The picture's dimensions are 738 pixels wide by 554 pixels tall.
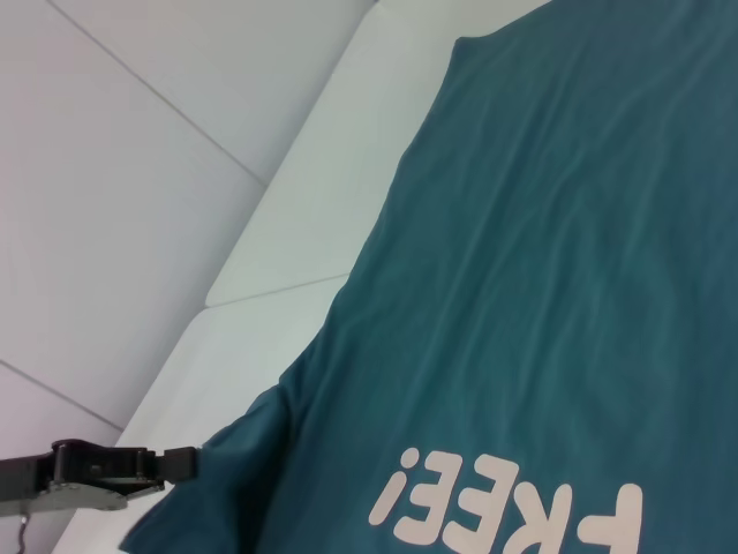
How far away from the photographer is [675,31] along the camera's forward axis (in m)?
0.496

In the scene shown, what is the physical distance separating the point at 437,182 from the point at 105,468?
354 millimetres

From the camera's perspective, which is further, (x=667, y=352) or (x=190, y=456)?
(x=190, y=456)

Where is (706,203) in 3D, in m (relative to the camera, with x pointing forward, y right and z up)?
(0.381, 0.179, 0.041)

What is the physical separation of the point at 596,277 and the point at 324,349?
0.811 ft

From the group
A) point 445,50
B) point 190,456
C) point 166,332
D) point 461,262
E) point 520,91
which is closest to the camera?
point 190,456

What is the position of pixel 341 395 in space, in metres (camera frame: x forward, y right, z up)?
(0.526, -0.025, -0.087)

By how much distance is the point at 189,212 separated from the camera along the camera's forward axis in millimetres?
945

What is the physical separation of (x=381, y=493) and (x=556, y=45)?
1.338 feet

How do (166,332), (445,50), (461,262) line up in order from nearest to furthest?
(461,262)
(445,50)
(166,332)

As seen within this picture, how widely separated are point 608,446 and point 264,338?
1.394 ft

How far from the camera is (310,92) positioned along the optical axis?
1.075 metres

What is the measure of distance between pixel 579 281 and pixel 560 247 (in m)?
0.037

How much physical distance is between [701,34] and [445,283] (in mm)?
240

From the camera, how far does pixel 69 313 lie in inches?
33.23

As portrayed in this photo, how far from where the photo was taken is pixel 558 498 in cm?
33.9

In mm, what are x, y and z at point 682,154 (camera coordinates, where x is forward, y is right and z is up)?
(418, 182, 75)

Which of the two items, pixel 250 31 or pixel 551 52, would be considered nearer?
pixel 551 52

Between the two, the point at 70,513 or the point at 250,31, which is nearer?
the point at 70,513

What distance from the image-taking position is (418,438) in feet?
1.444

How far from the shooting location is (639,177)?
0.433m

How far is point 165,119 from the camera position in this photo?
931 millimetres

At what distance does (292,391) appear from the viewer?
564mm
